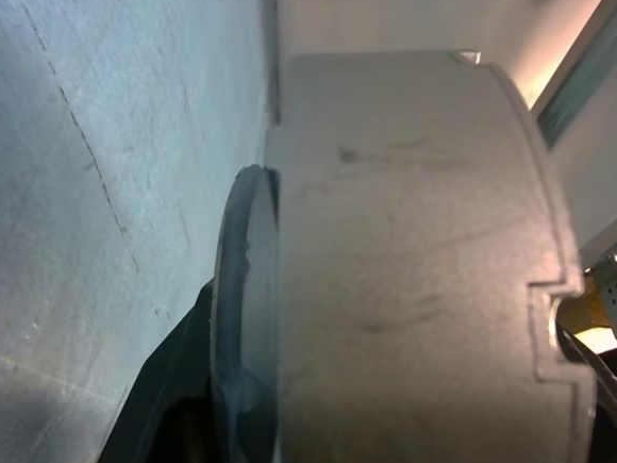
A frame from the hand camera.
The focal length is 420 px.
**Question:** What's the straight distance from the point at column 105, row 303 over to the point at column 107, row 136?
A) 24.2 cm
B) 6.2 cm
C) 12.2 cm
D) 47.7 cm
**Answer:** B

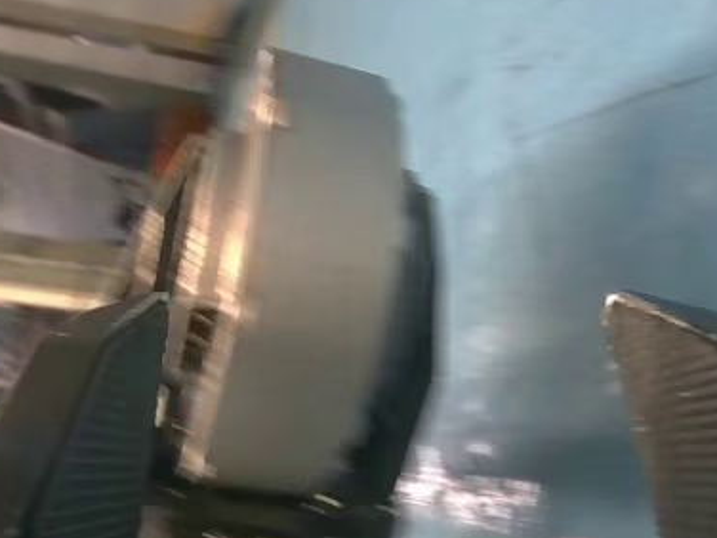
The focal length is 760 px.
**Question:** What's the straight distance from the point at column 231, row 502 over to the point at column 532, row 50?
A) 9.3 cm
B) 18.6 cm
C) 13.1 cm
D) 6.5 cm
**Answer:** B

